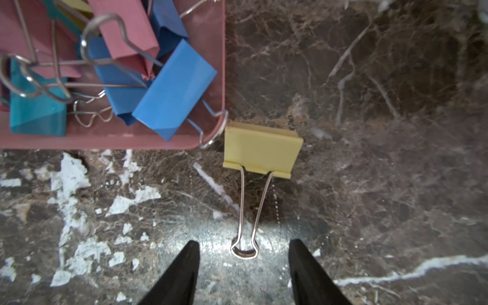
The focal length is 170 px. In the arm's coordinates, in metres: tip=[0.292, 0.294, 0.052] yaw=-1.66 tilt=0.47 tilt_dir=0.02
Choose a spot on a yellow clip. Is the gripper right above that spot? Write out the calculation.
Yellow clip: at (261, 148)
Spot straight below the gripper: (245, 221)
Gap right in the image ≈ 0.011 m
Gap up in the image ≈ 0.053 m
Image right, in the arm's axes = (cos(yaw), sin(yaw)) = (cos(-1.66), sin(-1.66)) = (-0.089, -0.996)
Image up, in the arm's axes = (-sin(yaw), cos(yaw)) = (0.996, -0.089)
Move = gap right × image right + gap up × image up = 0.011 × (-0.089, -0.996) + 0.053 × (0.996, -0.089) = (0.052, -0.016) m
New position = tip + move = (0.292, 0.294) + (0.052, -0.016) = (0.344, 0.278) m
Length of the move = √(0.052² + (-0.016)²) = 0.054 m
Lined up (within 0.02 m)? 0.054 ≥ 0.02, so no
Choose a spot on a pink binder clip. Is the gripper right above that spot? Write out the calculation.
Pink binder clip: at (46, 71)
Spot straight below the gripper: (245, 221)
Gap right in the image ≈ -0.136 m
Gap up in the image ≈ 0.101 m
Image right, in the arm's axes = (cos(yaw), sin(yaw)) = (cos(-1.66), sin(-1.66)) = (-0.089, -0.996)
Image up, in the arm's axes = (-sin(yaw), cos(yaw)) = (0.996, -0.089)
Move = gap right × image right + gap up × image up = -0.136 × (-0.089, -0.996) + 0.101 × (0.996, -0.089) = (0.113, 0.126) m
New position = tip + move = (0.292, 0.294) + (0.113, 0.126) = (0.405, 0.420) m
Length of the move = √(0.113² + 0.126²) = 0.169 m
Lined up (within 0.02 m)? 0.169 ≥ 0.02, so no
